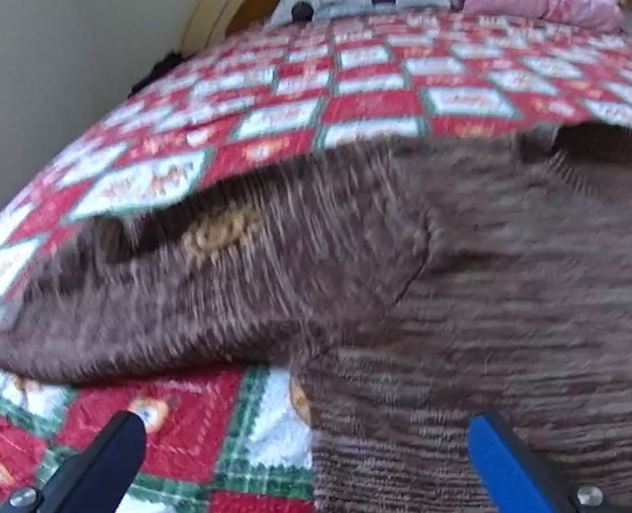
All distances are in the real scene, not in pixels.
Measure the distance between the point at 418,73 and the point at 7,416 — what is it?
1.763 feet

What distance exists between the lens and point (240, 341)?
0.501ft

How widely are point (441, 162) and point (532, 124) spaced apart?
129 millimetres

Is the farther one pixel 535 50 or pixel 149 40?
pixel 149 40

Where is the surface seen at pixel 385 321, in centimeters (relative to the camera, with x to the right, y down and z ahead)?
(2.8, 2.5, 15.1)

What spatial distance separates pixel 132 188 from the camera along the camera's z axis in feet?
1.099

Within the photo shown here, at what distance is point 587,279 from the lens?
0.149 meters

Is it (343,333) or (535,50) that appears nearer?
(343,333)

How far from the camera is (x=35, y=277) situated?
22.9 centimetres

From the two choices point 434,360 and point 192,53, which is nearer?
point 434,360

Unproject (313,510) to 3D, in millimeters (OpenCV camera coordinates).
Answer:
(0, 84, 109)

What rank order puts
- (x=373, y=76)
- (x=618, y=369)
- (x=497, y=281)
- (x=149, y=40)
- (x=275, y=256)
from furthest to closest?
(x=149, y=40) → (x=373, y=76) → (x=275, y=256) → (x=497, y=281) → (x=618, y=369)

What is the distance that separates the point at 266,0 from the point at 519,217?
157.9 centimetres

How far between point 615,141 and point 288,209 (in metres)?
0.256

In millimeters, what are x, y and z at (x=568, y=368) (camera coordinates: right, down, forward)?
(99, 40, 123)

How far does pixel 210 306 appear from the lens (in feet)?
0.609

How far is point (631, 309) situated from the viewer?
0.431 feet

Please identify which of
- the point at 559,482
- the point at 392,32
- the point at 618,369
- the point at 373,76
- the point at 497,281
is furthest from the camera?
the point at 392,32

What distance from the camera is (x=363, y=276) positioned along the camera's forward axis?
172 millimetres

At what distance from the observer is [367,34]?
735 mm

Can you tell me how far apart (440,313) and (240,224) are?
13.3 centimetres

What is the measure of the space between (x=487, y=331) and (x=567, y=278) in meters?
0.053

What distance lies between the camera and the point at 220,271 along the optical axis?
0.204 meters
